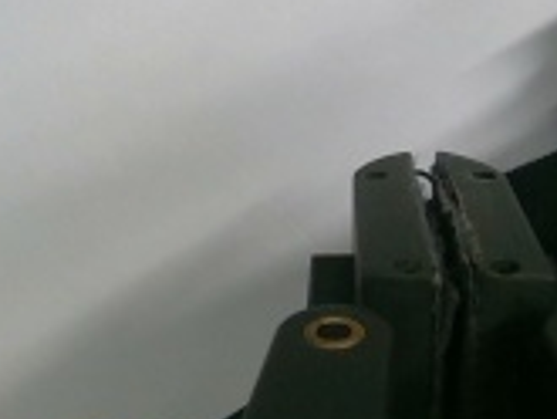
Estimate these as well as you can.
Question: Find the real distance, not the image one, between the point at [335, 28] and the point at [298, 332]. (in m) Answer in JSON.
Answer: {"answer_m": 0.125}

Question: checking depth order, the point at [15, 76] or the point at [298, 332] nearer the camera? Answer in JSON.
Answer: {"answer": "point at [298, 332]"}

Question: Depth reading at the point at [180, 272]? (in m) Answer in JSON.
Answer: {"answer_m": 0.155}

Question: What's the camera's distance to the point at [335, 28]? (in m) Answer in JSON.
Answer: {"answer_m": 0.184}

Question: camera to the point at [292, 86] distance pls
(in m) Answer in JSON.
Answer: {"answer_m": 0.176}

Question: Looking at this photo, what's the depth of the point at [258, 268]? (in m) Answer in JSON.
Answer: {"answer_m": 0.156}

